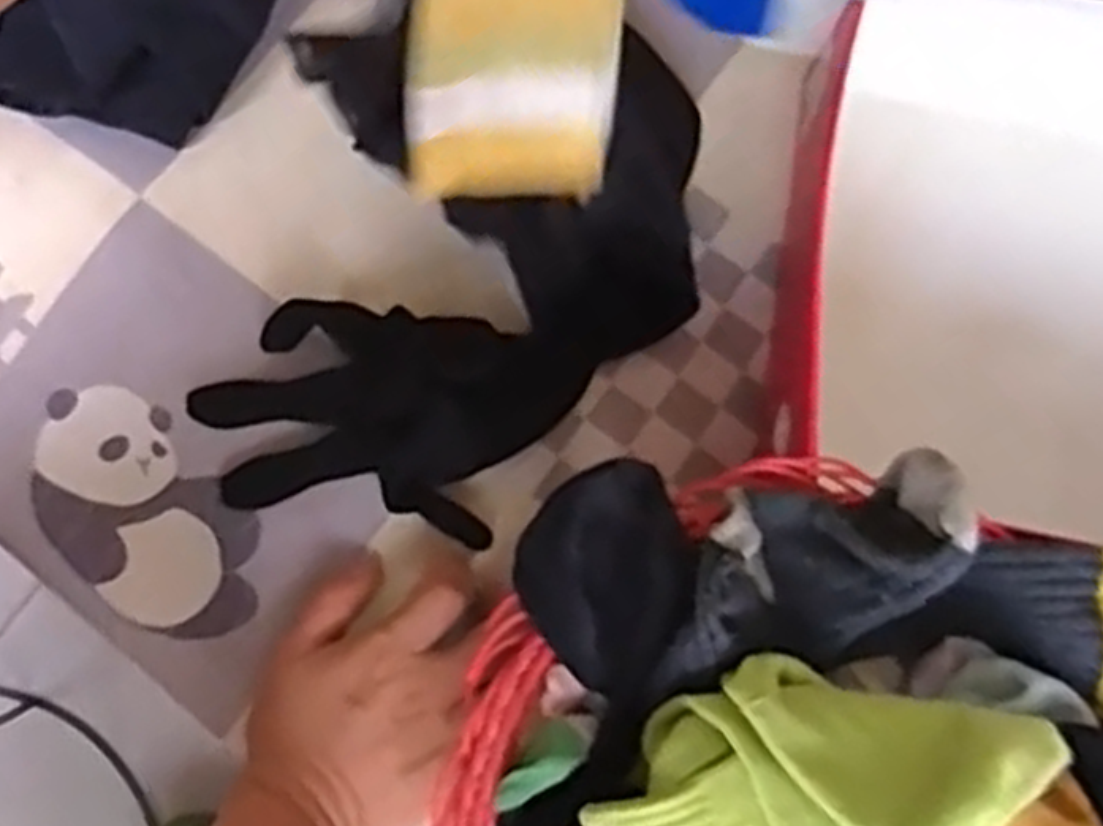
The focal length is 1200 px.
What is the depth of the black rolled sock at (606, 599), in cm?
44.7
